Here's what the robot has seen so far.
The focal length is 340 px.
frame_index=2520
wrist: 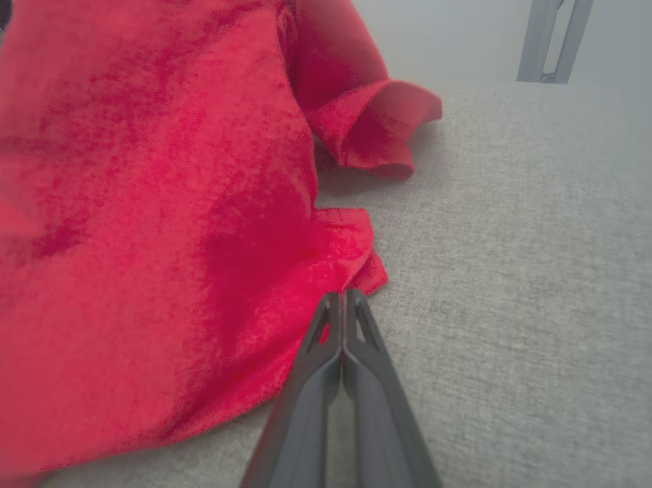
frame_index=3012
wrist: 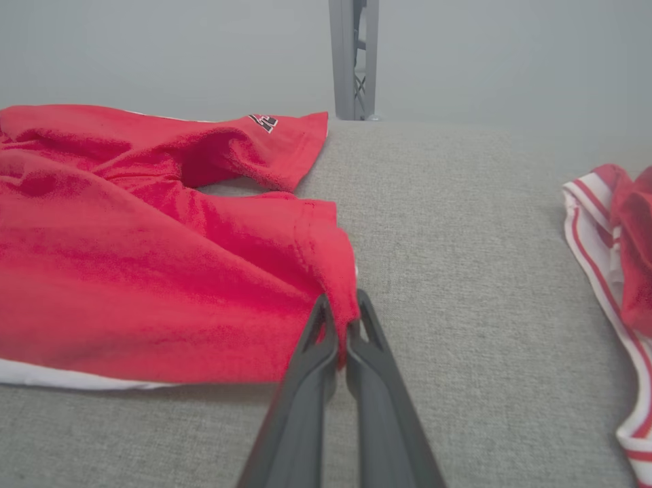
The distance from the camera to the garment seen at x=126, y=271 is 156mm.
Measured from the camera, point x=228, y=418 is 126mm away.
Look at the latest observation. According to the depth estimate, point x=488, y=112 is 574mm from the camera.
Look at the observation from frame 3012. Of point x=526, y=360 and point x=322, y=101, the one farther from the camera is point x=322, y=101.
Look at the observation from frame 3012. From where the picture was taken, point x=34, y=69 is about 641mm away.
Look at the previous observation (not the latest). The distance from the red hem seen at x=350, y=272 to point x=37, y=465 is 99mm.
